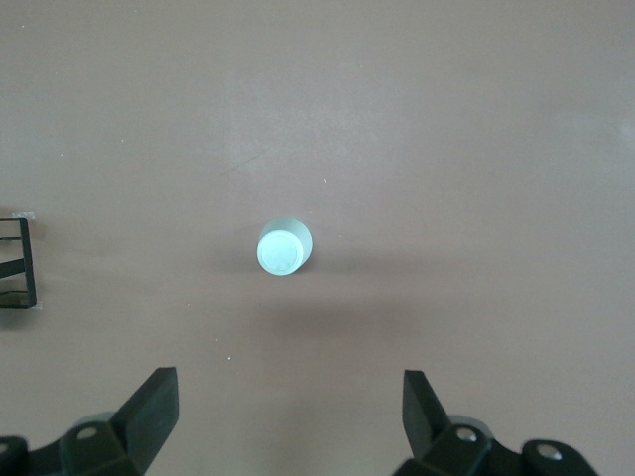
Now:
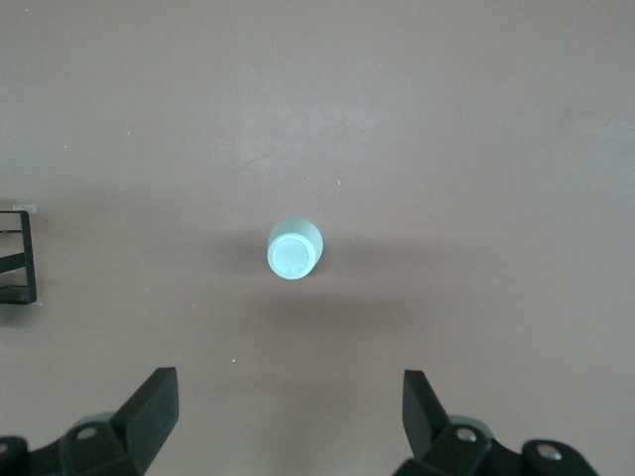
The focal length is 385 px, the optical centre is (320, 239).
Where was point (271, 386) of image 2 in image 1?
[266, 383]
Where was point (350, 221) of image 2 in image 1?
[338, 219]
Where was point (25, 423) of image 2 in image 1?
[25, 425]
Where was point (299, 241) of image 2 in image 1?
[286, 238]
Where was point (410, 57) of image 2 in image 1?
[389, 59]
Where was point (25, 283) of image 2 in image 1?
[25, 288]
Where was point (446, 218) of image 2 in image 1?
[431, 213]
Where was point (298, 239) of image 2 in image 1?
[285, 236]
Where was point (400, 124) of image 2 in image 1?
[382, 123]
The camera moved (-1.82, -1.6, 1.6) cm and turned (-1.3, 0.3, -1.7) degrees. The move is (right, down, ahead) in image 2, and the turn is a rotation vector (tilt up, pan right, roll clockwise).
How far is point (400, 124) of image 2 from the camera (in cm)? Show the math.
In image 1: (382, 123)
Lens distortion: small
With the camera's turn undone = (382, 123) rotated by (1.3, -0.3, 1.7) degrees = (384, 115)
Parallax in x = 384 - 400 = -16 px
Pixels from centre = 384 - 320 = 64 px
Depth = (focal length * move right - pixels from centre * move ahead) / parallax = (385 * (-1.82) - 64 * 1.6) / (-16) = (-700.7 - 102.4) / (-16) = -803.1 / (-16) = 50.2 cm
